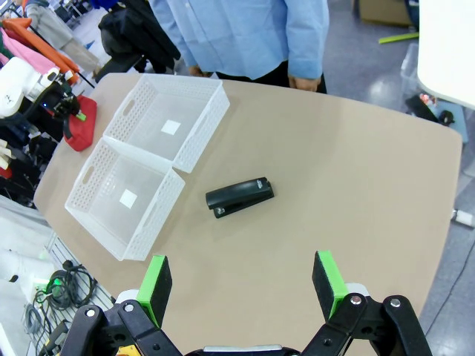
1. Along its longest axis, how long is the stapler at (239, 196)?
Around 115 millimeters
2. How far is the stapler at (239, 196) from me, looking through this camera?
Around 464 millimeters
